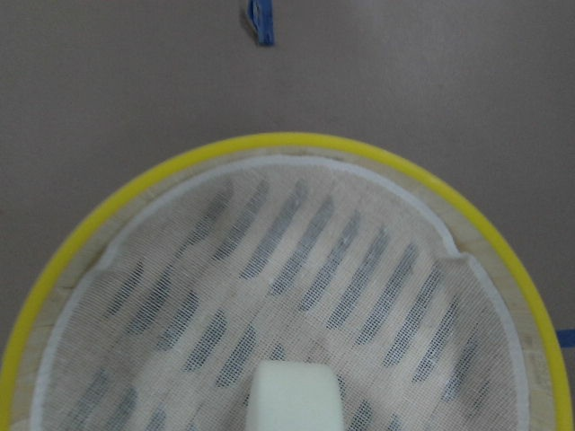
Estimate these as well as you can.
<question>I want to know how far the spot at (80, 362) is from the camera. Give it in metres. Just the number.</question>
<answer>0.180</answer>
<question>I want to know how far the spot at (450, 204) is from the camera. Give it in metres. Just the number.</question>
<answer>0.177</answer>
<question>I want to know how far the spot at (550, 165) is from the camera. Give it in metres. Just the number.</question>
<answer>0.256</answer>
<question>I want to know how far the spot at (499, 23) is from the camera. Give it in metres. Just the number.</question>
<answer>0.271</answer>
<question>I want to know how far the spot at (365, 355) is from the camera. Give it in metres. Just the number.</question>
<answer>0.202</answer>
